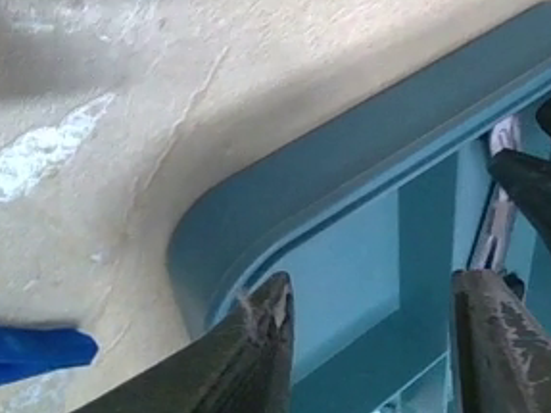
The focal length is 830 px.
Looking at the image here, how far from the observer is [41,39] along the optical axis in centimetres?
15.3

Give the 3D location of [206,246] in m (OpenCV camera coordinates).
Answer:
(-0.014, 0.009, 0.192)

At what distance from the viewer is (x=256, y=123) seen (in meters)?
0.196

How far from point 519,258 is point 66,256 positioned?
20.3 cm

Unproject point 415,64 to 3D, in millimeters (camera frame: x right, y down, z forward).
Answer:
(38, -38, 218)

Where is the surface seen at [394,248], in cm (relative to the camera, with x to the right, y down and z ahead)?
(3.9, 1.3, 26.5)

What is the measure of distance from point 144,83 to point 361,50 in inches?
2.28

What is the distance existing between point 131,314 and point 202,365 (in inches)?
4.39

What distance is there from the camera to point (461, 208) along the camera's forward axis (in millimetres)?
277

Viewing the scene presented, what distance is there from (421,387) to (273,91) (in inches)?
7.23

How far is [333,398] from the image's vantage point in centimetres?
27.4

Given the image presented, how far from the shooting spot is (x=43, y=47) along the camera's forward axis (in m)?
0.154

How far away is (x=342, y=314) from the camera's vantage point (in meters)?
0.271

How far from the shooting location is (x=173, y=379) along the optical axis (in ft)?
0.328

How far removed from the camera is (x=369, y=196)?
189mm

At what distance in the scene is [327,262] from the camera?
248 mm

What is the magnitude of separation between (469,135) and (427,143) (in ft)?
0.041
